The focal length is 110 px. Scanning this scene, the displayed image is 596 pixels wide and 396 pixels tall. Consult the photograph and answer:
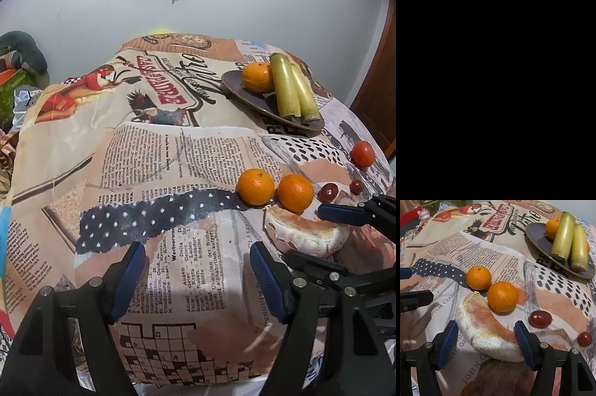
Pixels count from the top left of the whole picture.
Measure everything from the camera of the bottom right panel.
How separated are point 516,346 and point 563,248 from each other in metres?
0.173

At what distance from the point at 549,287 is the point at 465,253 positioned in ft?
0.498

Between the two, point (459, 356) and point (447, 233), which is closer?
point (459, 356)

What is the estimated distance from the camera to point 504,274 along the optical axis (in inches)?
6.71

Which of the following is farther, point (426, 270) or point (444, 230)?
point (444, 230)

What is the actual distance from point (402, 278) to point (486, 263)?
140 mm

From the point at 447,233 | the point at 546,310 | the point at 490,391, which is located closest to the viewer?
the point at 490,391

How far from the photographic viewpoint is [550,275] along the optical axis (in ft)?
0.567

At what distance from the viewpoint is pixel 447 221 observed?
0.822 ft

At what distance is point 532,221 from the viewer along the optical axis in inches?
12.41

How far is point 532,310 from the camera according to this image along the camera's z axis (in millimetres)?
142

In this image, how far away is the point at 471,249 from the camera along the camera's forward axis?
196mm

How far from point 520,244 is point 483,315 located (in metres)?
0.168

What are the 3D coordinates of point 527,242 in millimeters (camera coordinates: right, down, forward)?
(66, -115, 213)

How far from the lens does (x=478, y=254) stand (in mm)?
190

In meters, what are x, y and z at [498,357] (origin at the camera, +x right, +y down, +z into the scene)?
(0.002, 0.055, 0.095)

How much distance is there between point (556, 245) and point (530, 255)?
5.7 centimetres

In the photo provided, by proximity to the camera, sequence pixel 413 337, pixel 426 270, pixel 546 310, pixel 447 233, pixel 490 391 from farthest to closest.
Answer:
pixel 447 233 > pixel 426 270 > pixel 546 310 > pixel 413 337 > pixel 490 391

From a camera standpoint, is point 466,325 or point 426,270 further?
point 426,270

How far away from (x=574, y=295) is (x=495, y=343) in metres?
0.150

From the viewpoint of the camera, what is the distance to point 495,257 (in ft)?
0.608

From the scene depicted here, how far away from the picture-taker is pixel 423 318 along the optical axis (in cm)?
11.9

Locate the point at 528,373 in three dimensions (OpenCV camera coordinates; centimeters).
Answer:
(3.5, 8.0, 9.8)
